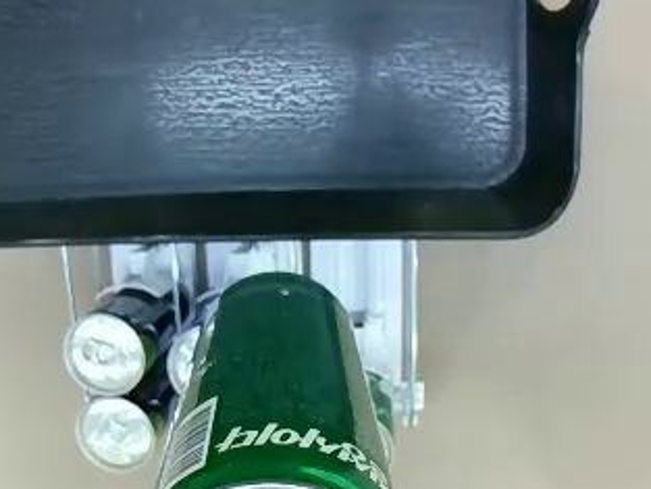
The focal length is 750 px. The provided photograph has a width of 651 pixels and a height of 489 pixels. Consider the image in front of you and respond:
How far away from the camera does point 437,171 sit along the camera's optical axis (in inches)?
13.36

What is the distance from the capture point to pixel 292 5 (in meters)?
0.33

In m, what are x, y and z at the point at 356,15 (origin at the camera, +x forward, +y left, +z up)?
(0.324, -0.014, 0.102)

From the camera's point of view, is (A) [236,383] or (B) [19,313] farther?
(B) [19,313]

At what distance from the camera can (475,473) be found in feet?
1.85

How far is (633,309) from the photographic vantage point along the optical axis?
52.8 cm

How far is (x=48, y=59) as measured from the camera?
1.103 feet

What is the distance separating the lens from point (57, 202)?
1.156ft

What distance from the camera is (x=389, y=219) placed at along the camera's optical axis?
329 millimetres

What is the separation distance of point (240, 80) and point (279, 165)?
43mm

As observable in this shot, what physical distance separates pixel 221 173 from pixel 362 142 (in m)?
0.07

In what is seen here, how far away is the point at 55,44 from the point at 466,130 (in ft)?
0.64

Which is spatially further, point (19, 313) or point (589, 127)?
point (19, 313)

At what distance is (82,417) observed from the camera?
0.44m

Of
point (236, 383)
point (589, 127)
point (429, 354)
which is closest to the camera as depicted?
point (236, 383)

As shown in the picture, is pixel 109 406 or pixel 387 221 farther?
pixel 109 406

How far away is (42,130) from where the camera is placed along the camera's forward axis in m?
0.34

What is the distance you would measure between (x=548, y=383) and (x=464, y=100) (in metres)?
0.29

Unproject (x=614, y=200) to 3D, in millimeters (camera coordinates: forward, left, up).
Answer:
(514, -207, 34)

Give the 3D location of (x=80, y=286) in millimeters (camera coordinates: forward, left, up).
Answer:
(556, 188, -30)

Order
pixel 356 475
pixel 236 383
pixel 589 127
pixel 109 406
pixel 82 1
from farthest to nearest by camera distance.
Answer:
1. pixel 589 127
2. pixel 109 406
3. pixel 82 1
4. pixel 236 383
5. pixel 356 475

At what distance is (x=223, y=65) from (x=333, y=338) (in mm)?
185

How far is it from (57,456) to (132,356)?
0.735 feet
